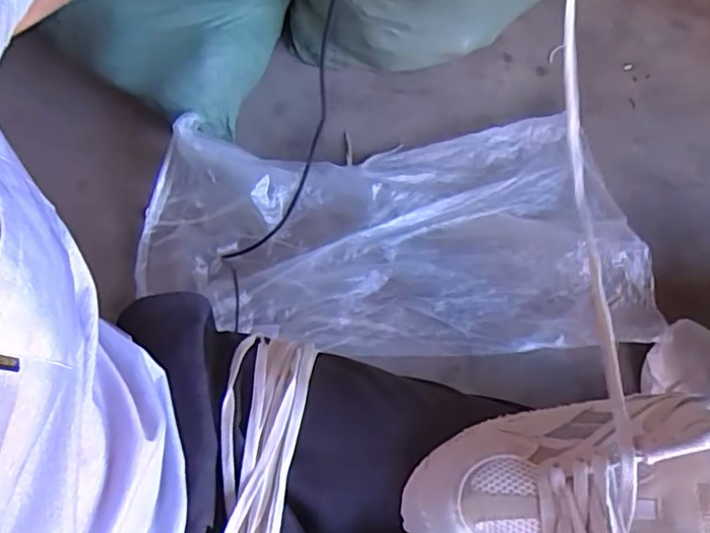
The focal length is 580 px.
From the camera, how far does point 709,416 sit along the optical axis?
334 millimetres

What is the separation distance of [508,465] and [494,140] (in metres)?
0.82

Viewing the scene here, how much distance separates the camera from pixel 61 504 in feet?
0.92

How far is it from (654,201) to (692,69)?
31.9 centimetres

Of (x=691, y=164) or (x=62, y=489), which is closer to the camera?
(x=62, y=489)

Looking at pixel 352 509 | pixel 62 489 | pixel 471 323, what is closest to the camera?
pixel 62 489

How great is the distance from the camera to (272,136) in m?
1.10

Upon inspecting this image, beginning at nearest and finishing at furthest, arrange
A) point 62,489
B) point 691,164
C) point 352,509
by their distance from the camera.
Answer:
1. point 62,489
2. point 352,509
3. point 691,164

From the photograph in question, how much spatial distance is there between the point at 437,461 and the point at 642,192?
0.86 meters

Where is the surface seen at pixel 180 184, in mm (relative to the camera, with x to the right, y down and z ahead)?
(-318, -149, 1053)

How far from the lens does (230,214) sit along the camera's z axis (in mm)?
1033

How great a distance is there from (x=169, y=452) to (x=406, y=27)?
2.882ft

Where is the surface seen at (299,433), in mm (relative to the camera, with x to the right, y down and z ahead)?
(-39, 117, 404)

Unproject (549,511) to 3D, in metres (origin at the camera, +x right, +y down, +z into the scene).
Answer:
(0.115, 0.145, 0.343)

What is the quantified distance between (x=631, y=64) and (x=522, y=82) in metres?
0.22

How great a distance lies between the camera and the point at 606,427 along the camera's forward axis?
14.28 inches

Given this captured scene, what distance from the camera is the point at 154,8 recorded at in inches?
40.88

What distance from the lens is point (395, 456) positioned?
397 millimetres

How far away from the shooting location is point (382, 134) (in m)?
1.12

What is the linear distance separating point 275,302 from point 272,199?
0.627 feet

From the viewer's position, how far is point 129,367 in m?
0.38

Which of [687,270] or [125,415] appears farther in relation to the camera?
[687,270]
